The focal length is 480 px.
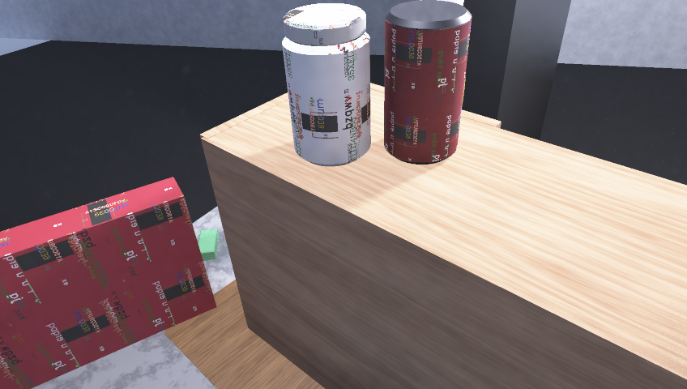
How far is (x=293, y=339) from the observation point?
1.837 ft

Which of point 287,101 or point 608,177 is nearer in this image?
point 608,177

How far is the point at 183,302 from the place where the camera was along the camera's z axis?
0.639m

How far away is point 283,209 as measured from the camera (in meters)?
0.433

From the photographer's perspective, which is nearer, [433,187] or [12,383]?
[433,187]

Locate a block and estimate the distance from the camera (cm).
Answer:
(208,244), 75.6 cm

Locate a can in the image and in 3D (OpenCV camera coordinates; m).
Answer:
[424, 79], at (0.062, -0.088, 0.367)

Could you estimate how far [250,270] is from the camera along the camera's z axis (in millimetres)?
546

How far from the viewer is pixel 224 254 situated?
2.502ft

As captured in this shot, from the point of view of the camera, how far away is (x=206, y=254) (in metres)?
0.746

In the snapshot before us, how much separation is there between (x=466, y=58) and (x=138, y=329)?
520 millimetres

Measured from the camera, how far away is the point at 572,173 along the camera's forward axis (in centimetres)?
39.7

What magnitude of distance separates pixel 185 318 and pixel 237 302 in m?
0.072

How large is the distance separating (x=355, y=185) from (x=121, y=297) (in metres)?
0.362

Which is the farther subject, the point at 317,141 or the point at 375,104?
the point at 375,104

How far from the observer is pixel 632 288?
0.295 m

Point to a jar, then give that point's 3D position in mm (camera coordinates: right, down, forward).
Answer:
[328, 82], at (-11, -86, 368)

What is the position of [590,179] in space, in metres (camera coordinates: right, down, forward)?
(0.200, -0.012, 0.389)

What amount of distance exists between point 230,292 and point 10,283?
0.890 feet

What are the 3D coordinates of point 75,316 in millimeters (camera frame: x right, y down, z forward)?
(-315, 143, 565)
